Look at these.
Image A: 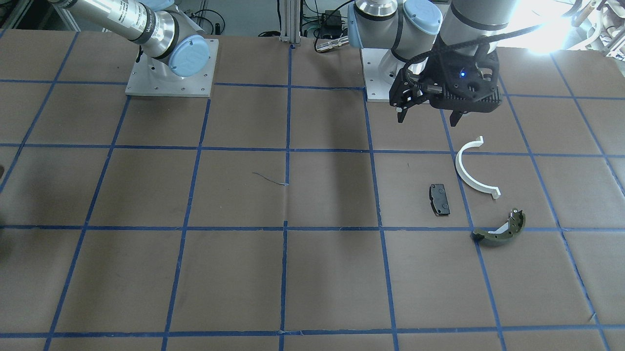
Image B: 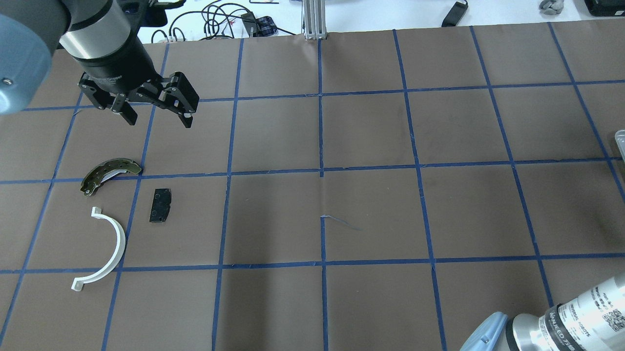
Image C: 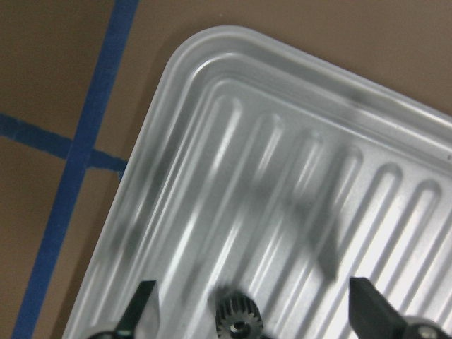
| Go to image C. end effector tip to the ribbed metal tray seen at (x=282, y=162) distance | 6.3 cm. |
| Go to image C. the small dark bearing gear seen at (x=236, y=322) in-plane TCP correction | Left: 0.8 cm; down: 1.1 cm. |
